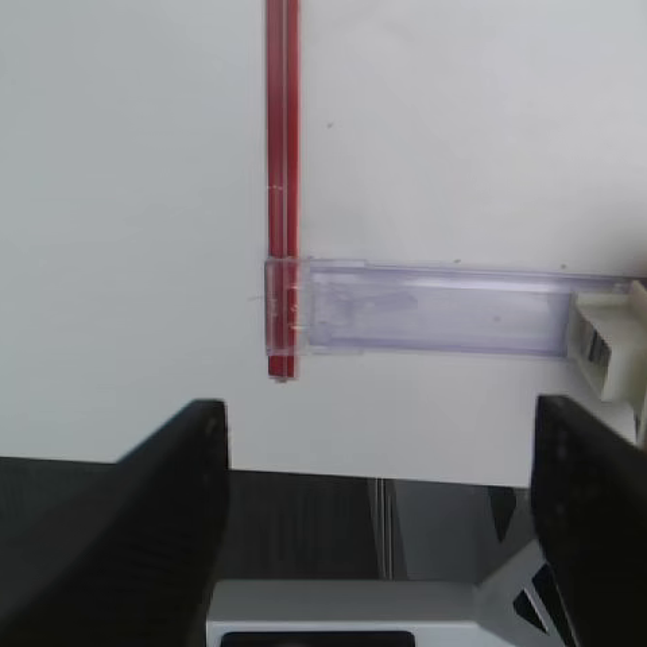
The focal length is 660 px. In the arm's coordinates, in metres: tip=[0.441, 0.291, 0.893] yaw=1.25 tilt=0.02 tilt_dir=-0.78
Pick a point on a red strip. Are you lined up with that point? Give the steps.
Red strip: at (281, 228)
Going straight down, the gripper lands at: (379, 232)
Error right in the image: about -0.035 m
Error up in the image: about 0.002 m
Image right, in the arm's axes = (cos(yaw), sin(yaw)) = (cos(1.25), sin(1.25)) = (0.315, 0.949)
Image up, in the arm's axes = (-sin(yaw), cos(yaw)) = (-0.949, 0.315)
Move = error right * image right + error up * image up = -0.035 * (0.315, 0.949) + 0.002 * (-0.949, 0.315) = (-0.013, -0.033) m
Target = tip + move = (0.441, 0.291) + (-0.013, -0.033) = (0.428, 0.258) m
Distance to move = sqrt((-0.013)^2 + (-0.033)^2) = 0.035 m
Lined up (within 0.02 m)? 0.035 >= 0.02, so no
